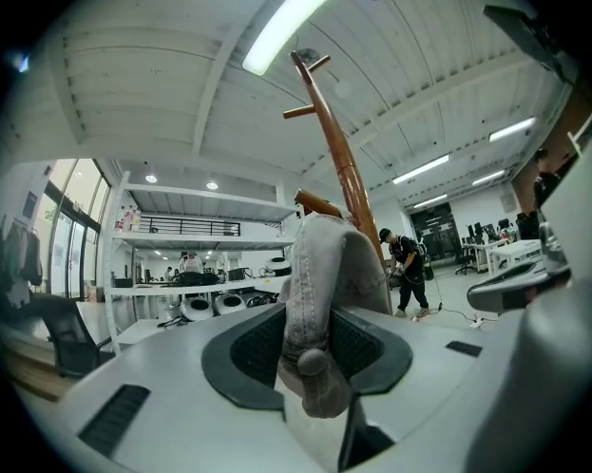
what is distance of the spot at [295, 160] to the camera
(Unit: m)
The camera is 2.335 m from the spot at [295, 160].
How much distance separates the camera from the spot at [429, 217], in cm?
Somewhere near 414.1 cm.
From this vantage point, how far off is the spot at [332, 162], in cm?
Estimated at 216.1 cm.
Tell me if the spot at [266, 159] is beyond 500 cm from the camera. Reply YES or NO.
NO
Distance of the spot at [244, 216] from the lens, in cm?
Around 182.1 cm.
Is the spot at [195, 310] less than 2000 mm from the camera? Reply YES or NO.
YES
